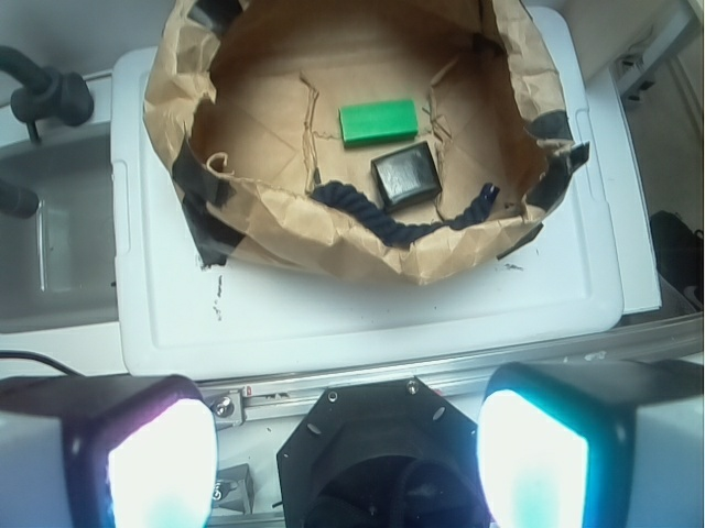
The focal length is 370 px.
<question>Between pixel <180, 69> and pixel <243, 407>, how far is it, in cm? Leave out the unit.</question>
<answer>22.8</answer>
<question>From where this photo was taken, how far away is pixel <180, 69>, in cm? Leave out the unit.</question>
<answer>19.6</answer>
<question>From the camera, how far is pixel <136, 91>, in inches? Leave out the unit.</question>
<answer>11.9</answer>
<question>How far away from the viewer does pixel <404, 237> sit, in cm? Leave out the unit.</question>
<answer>26.8</answer>
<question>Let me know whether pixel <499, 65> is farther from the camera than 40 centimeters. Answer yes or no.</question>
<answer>no</answer>
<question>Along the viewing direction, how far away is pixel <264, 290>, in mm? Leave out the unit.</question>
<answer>280</answer>
